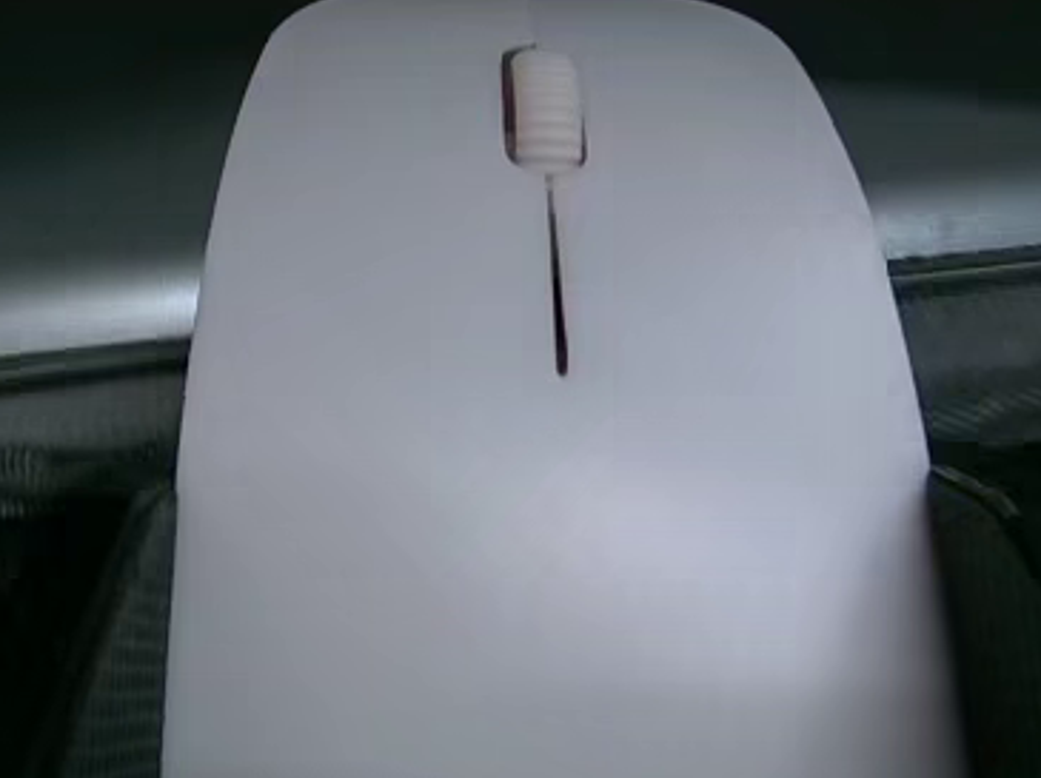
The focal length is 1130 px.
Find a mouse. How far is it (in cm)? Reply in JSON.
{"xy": [560, 705], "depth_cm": 7.4}
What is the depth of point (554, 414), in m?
0.084
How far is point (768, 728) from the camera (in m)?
0.074
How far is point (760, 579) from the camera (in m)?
0.078
